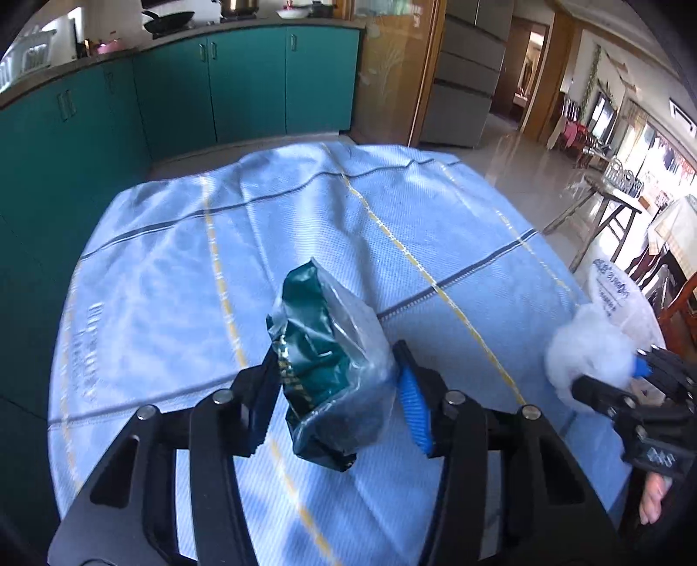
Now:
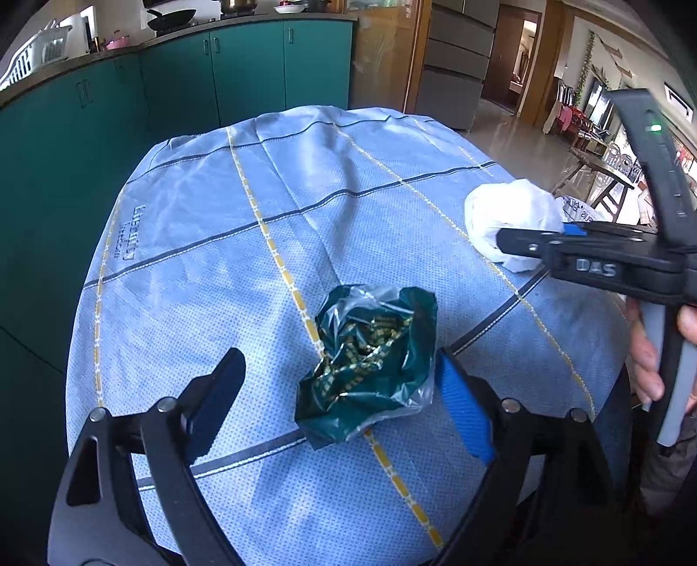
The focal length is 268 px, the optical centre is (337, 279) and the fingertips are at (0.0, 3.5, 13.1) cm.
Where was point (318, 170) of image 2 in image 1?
[320, 262]
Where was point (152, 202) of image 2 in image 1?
[109, 300]
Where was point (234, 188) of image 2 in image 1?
[205, 291]
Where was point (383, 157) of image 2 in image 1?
[409, 237]
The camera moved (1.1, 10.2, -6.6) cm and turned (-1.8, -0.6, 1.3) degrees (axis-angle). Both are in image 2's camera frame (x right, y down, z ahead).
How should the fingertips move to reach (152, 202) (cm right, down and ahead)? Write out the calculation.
Match in image 1: (109, 300)
Lens distortion: too large to triangulate
Depth ≈ 23.4 cm
Right of the camera ≈ -20.4 cm
Down from the camera ≈ -8.5 cm
From the fingertips = (right, down, depth) - fingertips = (-20.4, -8.5, 23.4) - (0.0, 3.5, 13.1) = (-20.4, -12.0, 10.3) cm
Between the fingers? no
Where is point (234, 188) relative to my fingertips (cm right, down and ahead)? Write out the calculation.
Match in image 1: (205, 291)
Lens distortion: too large to triangulate
Depth ≈ 24.8 cm
Right of the camera ≈ -10.6 cm
Down from the camera ≈ -9.4 cm
From the fingertips = (right, down, depth) - fingertips = (-10.6, -9.4, 24.8) - (0.0, 3.5, 13.1) = (-10.6, -12.9, 11.7) cm
Between the fingers? no
